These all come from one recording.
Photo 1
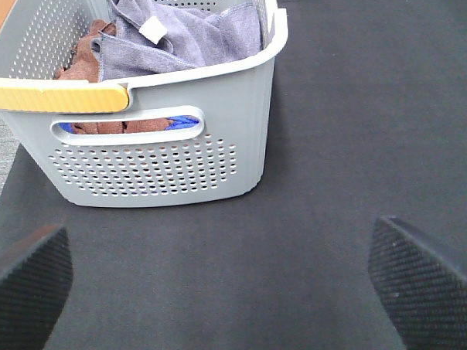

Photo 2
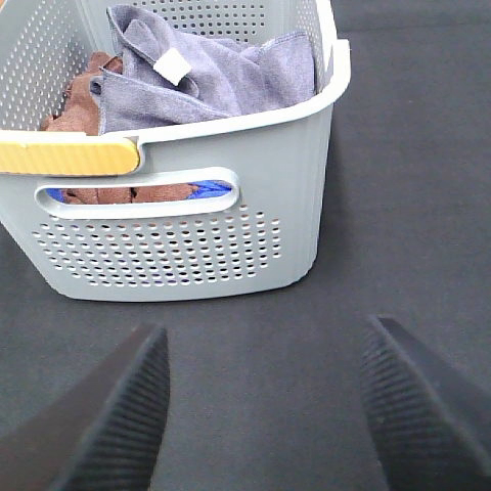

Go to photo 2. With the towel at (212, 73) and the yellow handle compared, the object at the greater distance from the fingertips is the towel.
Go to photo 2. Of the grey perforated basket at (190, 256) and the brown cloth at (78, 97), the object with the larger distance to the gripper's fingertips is the brown cloth.
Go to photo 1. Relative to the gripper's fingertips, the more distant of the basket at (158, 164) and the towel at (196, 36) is the towel.
